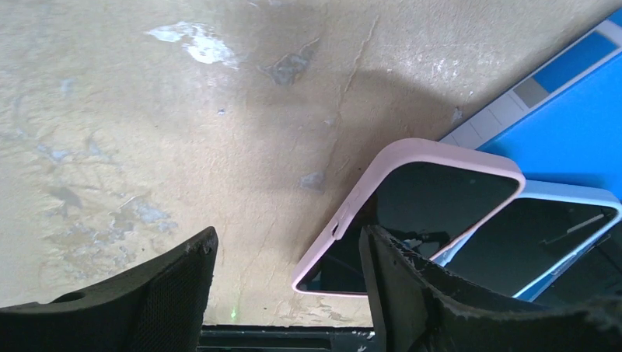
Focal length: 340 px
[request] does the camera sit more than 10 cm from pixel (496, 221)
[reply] Yes.
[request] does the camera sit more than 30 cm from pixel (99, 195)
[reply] No.
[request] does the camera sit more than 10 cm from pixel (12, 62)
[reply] Yes.
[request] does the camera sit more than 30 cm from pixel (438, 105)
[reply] No.
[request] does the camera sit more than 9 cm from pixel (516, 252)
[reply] Yes.
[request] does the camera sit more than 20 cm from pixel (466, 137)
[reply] No.
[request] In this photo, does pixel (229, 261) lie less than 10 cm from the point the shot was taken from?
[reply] No.
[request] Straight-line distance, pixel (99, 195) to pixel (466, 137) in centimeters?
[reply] 21 cm.
